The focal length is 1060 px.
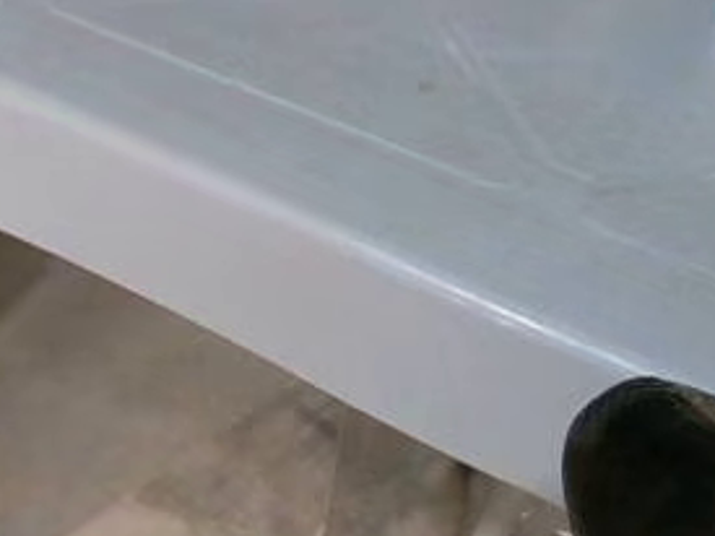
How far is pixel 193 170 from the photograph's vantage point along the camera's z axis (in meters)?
0.226

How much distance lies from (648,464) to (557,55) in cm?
21.5

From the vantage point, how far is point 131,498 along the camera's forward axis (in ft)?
3.192

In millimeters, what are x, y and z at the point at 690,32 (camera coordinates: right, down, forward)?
(89, -63, 318)

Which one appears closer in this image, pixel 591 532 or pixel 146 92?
pixel 591 532

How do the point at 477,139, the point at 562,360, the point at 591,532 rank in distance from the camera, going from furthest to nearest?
the point at 477,139
the point at 562,360
the point at 591,532

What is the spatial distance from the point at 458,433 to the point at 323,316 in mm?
37

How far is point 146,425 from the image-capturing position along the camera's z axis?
1039 millimetres

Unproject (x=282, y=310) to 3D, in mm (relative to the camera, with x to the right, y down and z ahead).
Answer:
(-16, 9, 228)

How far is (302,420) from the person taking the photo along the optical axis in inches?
42.61

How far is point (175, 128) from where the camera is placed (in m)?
0.235

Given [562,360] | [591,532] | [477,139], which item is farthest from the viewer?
[477,139]

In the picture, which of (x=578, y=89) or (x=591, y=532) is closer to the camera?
(x=591, y=532)

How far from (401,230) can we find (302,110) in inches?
1.79

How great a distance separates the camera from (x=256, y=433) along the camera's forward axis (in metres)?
1.059

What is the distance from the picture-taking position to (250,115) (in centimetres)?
24.5

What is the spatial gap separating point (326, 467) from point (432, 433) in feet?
2.737

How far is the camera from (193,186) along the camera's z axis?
0.225 meters

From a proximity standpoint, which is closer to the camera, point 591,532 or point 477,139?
point 591,532

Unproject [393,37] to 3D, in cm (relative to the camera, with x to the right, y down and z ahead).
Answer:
(0.8, -5.8, 28.6)

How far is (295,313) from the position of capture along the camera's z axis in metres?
0.227

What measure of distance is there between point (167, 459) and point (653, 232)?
837mm

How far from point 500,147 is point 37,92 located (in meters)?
0.105
